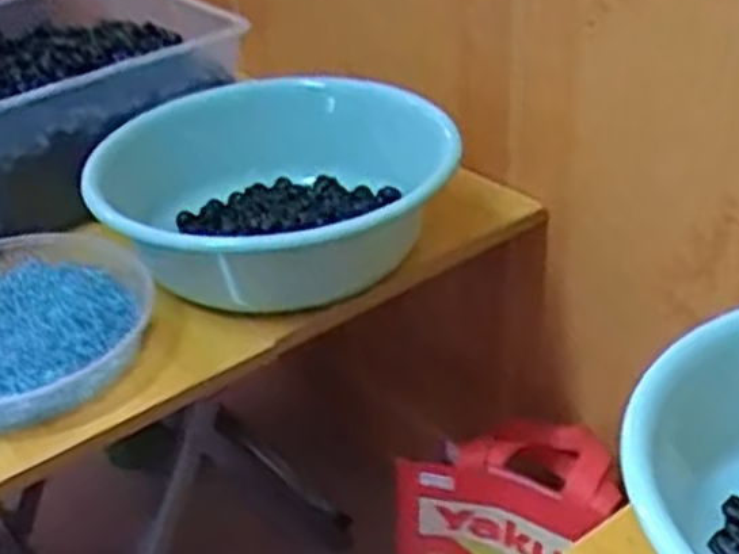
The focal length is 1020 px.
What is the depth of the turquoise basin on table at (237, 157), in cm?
84.8
